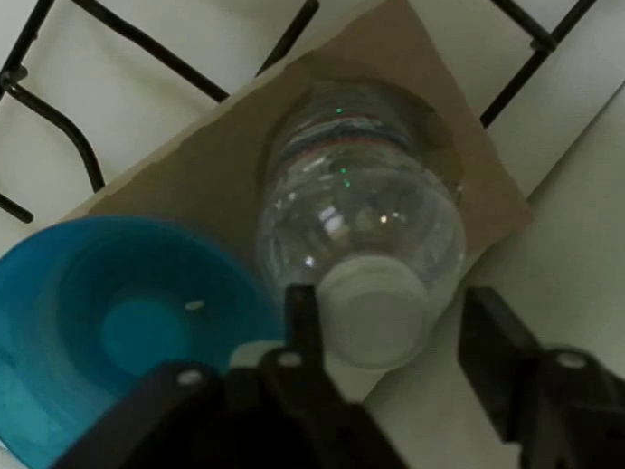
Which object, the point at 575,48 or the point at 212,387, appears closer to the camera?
the point at 212,387

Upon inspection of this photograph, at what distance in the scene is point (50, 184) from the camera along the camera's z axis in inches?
15.21

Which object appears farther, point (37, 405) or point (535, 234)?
point (535, 234)

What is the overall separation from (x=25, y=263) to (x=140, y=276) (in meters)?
0.04

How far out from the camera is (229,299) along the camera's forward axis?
0.26 m

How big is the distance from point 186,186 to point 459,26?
18.0 centimetres

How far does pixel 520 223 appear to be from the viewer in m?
0.29

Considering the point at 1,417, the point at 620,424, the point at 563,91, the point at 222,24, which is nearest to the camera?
the point at 620,424

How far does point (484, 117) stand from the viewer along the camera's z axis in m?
0.38

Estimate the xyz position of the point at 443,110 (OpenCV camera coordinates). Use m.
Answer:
(0.052, -0.049, 0.270)

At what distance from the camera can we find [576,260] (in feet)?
1.14

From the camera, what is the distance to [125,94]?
370mm

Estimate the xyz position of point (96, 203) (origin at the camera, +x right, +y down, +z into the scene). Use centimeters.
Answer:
(-9.3, -1.3, 28.0)

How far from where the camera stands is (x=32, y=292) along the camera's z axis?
0.25 m

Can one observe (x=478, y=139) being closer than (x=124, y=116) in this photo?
Yes

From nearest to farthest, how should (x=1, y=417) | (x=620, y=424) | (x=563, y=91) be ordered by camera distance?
1. (x=620, y=424)
2. (x=1, y=417)
3. (x=563, y=91)

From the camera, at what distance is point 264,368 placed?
0.12m

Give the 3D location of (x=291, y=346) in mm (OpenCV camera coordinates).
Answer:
(-4, 22, 131)

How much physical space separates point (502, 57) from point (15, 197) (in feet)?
0.95

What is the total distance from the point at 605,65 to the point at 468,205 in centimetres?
15.1

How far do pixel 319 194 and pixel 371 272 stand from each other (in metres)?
0.04

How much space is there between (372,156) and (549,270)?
19.8cm

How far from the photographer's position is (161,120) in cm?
37.5
